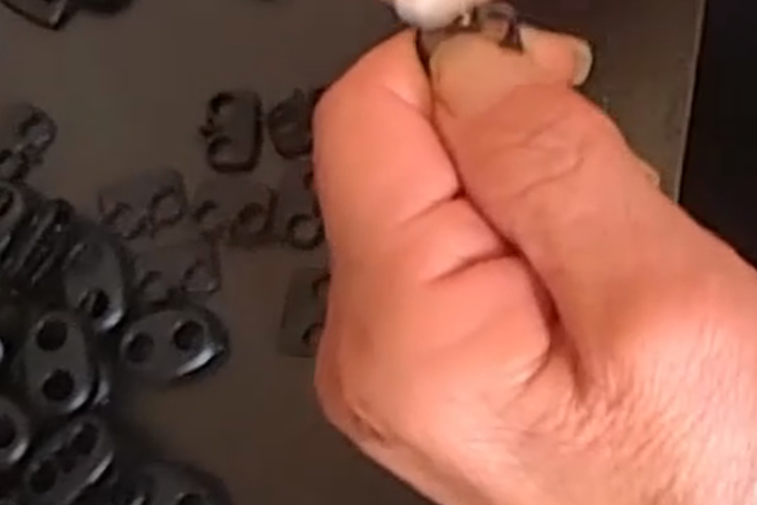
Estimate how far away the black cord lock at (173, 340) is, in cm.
22.4
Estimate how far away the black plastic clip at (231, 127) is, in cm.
24.1
